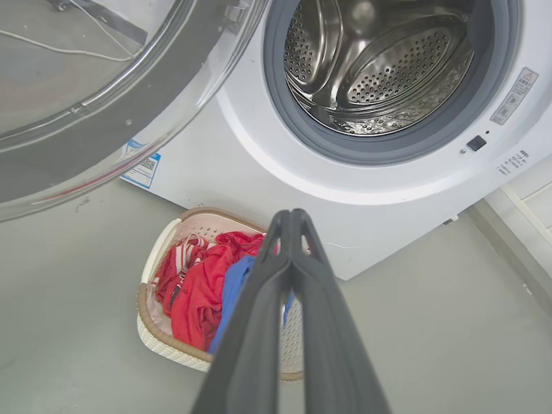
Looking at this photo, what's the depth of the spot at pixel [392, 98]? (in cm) Looks like 76.4 centimetres.
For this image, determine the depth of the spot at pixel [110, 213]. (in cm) Somewhere near 58.9 centimetres.
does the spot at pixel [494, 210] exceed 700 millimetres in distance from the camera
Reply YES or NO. YES
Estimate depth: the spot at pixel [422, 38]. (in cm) Its depth is about 65.6 centimetres.
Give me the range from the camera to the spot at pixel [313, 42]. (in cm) Estimated at 70.3 centimetres.
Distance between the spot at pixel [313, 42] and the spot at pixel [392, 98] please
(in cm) That's roughly 26.9 centimetres.
